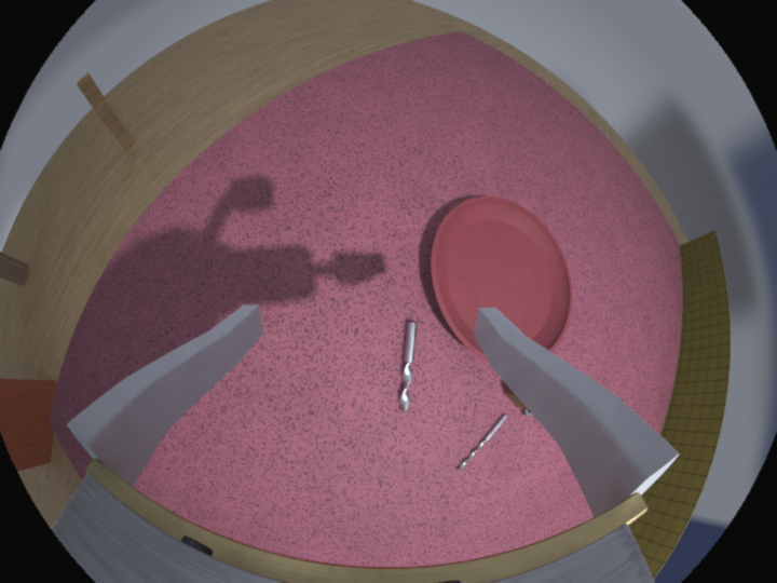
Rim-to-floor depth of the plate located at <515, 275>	1.7 centimeters
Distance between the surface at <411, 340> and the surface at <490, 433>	13.2 centimeters
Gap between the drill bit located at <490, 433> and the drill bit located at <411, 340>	8.7 centimeters
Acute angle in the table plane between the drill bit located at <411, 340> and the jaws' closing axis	84°
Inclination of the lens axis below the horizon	74°
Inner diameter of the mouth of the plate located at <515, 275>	18.1 centimeters
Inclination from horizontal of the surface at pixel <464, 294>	0°
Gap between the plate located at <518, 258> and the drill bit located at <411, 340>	2.5 centimeters
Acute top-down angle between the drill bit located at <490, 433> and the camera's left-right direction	44°
